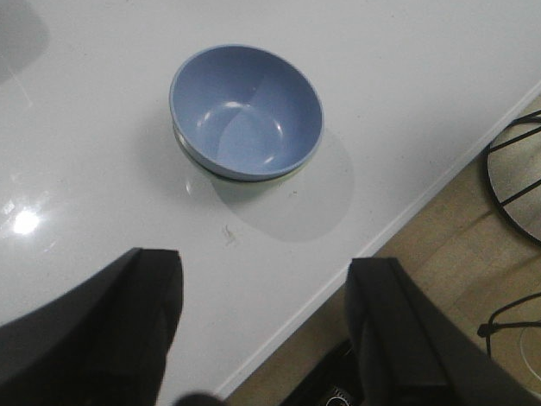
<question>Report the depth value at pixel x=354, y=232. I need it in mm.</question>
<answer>That's 401 mm.</answer>
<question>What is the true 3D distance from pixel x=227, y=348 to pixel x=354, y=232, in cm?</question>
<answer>Estimated: 15.3 cm.</answer>
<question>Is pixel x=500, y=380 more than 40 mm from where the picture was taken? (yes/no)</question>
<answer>Yes</answer>
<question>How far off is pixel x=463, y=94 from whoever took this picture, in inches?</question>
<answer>Estimated at 18.6 in.</answer>
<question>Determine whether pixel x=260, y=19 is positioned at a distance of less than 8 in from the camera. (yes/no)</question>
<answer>No</answer>
